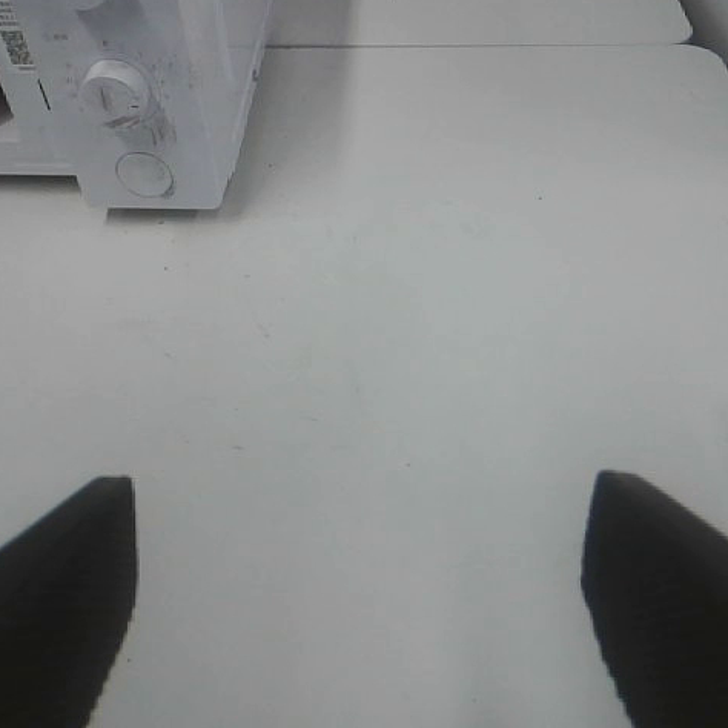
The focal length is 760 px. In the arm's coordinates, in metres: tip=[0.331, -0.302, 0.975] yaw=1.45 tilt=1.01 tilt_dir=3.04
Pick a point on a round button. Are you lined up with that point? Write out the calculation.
Round button: pixel (143, 174)
Spot straight below the gripper: below the image
Gap right in the image ≈ -0.140 m
Gap up in the image ≈ 0.339 m
Image right, in the arm's axes = (cos(yaw), sin(yaw)) = (cos(1.45), sin(1.45)) = (0.121, 0.993)
Image up, in the arm's axes = (-sin(yaw), cos(yaw)) = (-0.993, 0.121)
Move = gap right × image right + gap up × image up = -0.140 × (0.121, 0.993) + 0.339 × (-0.993, 0.121) = (-0.354, -0.098) m
New position = tip + move = (0.331, -0.302) + (-0.354, -0.098) = (-0.023, -0.400) m
Length of the move = √((-0.354)² + (-0.098)²) = 0.367 m
Lined up (within 0.02 m)? 0.367 ≥ 0.02, so no
